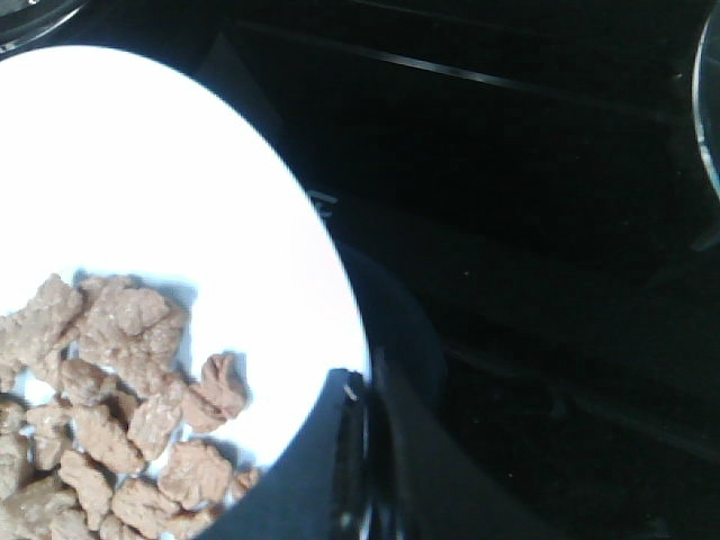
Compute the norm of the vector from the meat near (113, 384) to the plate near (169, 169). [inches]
2.7

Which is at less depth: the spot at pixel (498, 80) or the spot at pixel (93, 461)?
spot at pixel (93, 461)

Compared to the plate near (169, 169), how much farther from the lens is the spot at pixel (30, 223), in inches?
1.2

